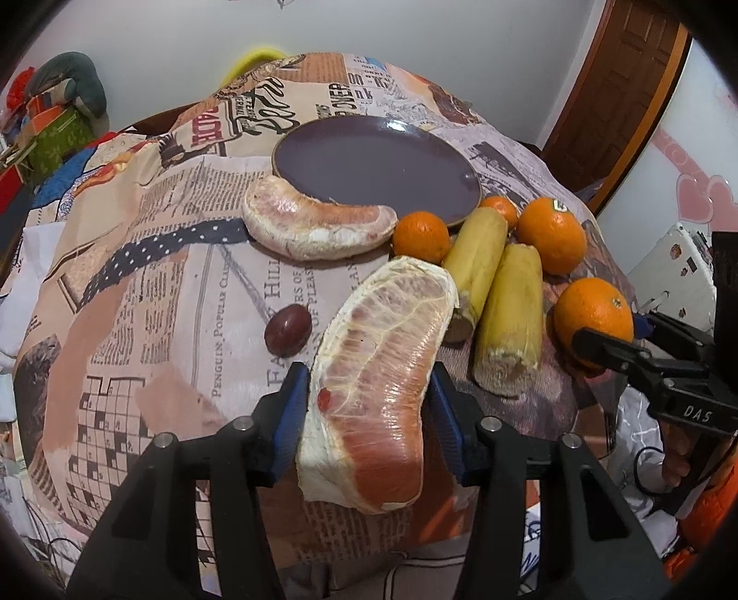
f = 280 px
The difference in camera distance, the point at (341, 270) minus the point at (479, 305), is 3 cm.
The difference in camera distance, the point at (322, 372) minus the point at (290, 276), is -5 cm.
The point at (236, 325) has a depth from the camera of 14 cm.
